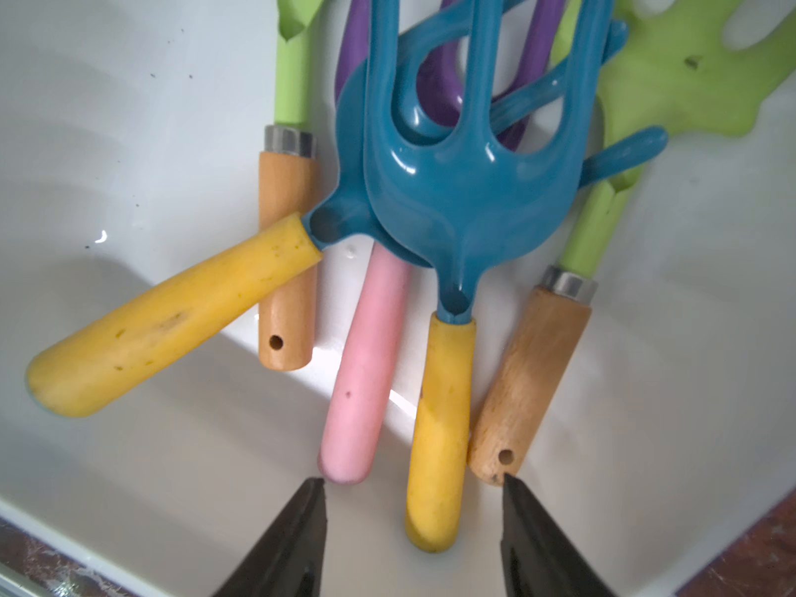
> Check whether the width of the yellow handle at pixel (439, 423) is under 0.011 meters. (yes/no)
No.
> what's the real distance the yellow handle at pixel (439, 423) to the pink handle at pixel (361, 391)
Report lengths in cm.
3.3 centimeters.
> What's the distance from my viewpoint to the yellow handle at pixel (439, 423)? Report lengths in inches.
5.1 inches.
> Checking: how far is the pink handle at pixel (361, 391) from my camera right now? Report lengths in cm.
13.6 centimeters.
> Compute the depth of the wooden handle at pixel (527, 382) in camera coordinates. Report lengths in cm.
12.9 centimeters.
